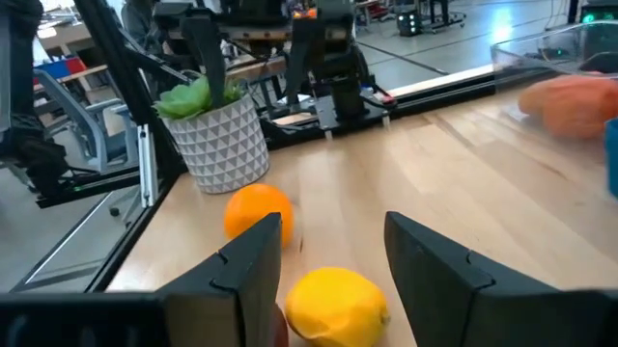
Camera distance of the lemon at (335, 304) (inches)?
8
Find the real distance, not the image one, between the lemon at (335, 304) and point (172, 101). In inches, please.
14
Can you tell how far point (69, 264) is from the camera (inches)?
78
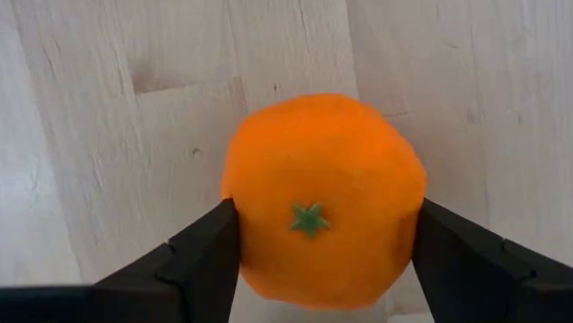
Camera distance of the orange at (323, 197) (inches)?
4
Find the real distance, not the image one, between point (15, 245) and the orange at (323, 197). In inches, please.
6
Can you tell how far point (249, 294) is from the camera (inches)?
6
